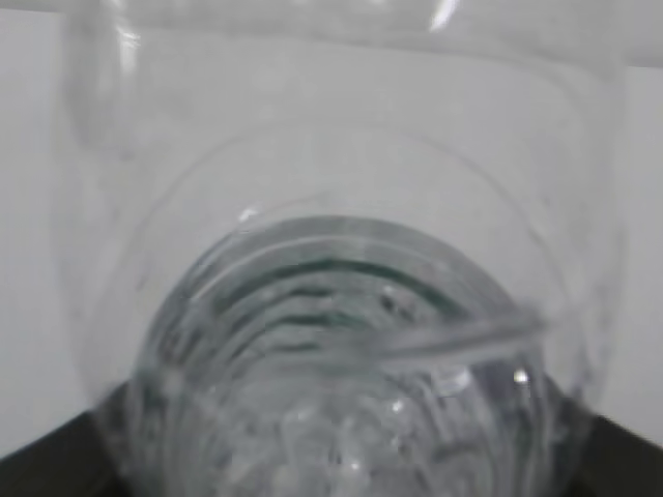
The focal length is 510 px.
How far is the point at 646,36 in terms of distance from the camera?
361 millimetres

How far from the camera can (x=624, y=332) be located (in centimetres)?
18.0

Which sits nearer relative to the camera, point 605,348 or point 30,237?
point 605,348

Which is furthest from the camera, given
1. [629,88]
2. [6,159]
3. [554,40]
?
[554,40]

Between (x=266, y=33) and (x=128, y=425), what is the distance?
39.5 cm

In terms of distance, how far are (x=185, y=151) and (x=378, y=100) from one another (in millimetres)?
129

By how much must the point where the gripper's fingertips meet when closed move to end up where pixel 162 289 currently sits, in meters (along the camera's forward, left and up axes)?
(0.086, 0.068, 0.001)

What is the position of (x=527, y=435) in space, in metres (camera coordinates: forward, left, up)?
(0.074, -0.028, -0.030)

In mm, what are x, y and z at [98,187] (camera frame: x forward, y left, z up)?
(262, 120, 22)

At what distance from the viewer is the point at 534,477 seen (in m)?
0.071

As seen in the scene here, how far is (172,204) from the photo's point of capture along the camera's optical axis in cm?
25.3

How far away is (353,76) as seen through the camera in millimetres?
366

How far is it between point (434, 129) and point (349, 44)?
14.5 centimetres

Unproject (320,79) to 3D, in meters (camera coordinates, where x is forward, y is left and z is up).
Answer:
(0.363, 0.009, 0.108)

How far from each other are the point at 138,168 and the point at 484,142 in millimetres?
193

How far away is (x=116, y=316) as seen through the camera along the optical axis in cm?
19.4

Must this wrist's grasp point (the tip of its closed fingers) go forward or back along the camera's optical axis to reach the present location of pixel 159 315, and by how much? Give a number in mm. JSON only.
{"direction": "forward", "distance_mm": 72}

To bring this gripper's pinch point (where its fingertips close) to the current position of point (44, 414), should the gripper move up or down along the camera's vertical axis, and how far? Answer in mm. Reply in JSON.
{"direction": "down", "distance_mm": 33}

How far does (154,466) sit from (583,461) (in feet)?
0.195

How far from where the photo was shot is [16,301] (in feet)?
0.651

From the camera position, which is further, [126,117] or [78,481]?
[126,117]

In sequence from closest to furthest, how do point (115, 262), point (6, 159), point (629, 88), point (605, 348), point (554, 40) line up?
point (605, 348)
point (115, 262)
point (6, 159)
point (629, 88)
point (554, 40)

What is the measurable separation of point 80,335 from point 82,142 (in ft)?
0.493

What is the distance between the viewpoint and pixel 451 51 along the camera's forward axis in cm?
39.2

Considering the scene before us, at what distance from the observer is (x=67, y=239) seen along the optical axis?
0.229 metres

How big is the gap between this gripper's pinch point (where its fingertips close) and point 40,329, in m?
0.126
